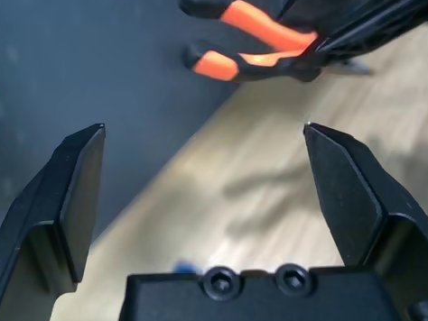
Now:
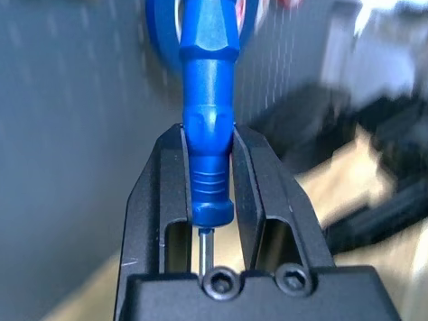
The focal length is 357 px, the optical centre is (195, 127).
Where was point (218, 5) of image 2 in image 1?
out of view
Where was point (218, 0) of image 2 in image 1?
out of view
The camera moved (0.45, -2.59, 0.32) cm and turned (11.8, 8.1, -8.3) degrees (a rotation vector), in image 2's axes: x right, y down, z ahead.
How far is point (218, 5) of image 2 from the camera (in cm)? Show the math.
Same point in image 1: out of view, so can't triangulate
Estimated depth ~ 12.7 cm
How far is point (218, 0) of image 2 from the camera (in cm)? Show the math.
Same point in image 1: out of view, so can't triangulate
Estimated depth ~ 12.7 cm
